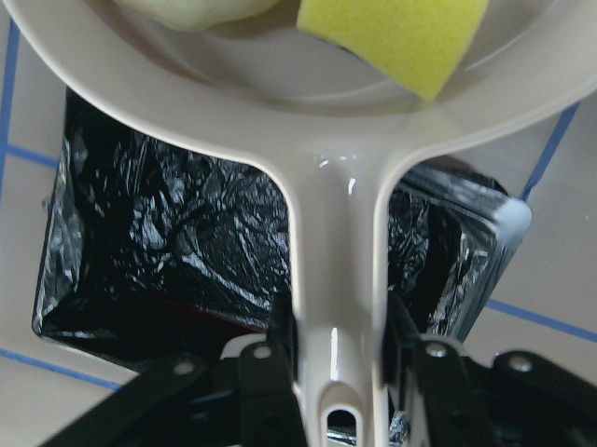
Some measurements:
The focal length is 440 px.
Need the farther of point (406, 151) and point (306, 71) from the camera. point (306, 71)
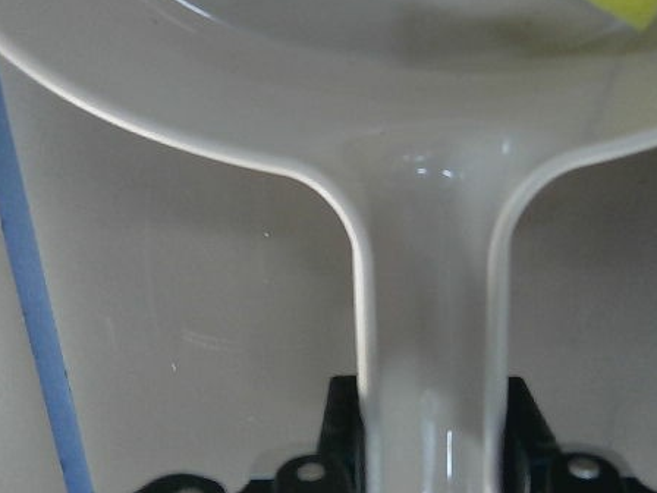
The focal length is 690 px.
Need the farther of point (536, 486) and point (200, 358) from the camera. point (200, 358)
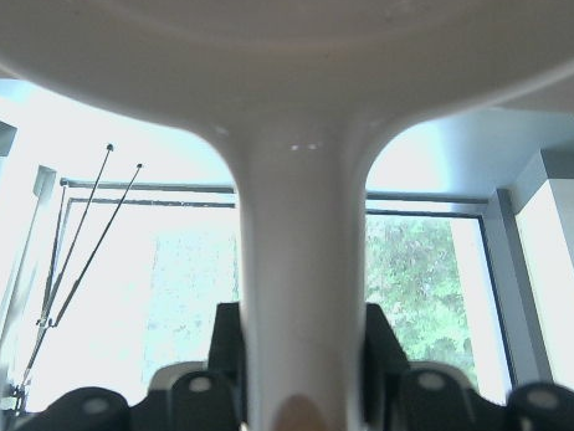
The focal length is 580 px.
Need the farther of point (15, 44) and point (55, 403) from the camera. point (15, 44)
